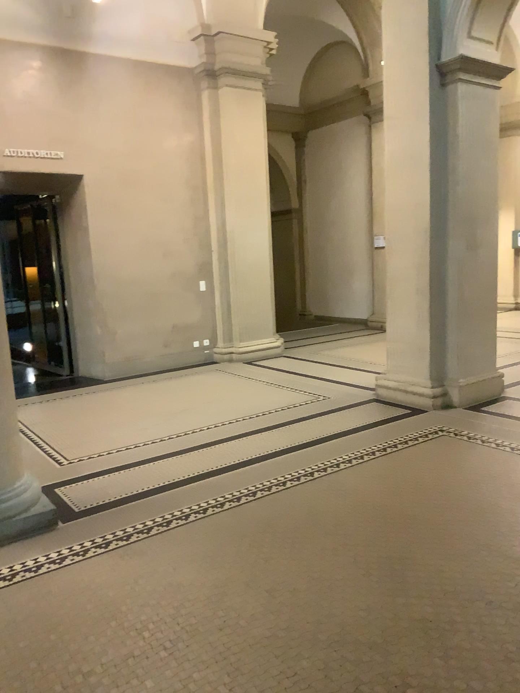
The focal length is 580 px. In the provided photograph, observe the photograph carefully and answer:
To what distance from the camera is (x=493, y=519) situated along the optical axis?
322 cm

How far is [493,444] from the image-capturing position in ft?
14.3

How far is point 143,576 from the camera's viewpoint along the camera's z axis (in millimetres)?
2830

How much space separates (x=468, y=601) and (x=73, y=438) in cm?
342

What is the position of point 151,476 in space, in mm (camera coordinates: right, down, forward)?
(-771, 989, 4145)

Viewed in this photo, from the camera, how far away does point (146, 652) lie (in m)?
2.30

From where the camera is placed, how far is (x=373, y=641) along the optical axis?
2.29 m

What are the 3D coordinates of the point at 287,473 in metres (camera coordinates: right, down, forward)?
(0.20, 0.95, 4.06)

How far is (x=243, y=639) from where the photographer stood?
7.68 feet

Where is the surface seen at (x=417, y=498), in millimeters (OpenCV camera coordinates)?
(979, 986, 3570)

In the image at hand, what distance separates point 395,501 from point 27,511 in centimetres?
221

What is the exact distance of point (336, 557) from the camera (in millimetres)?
2920

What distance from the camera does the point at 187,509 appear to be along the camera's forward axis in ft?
11.7

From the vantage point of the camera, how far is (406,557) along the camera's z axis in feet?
9.45

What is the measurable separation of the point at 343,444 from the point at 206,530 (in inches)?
64.7

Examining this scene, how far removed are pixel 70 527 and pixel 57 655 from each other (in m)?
1.14
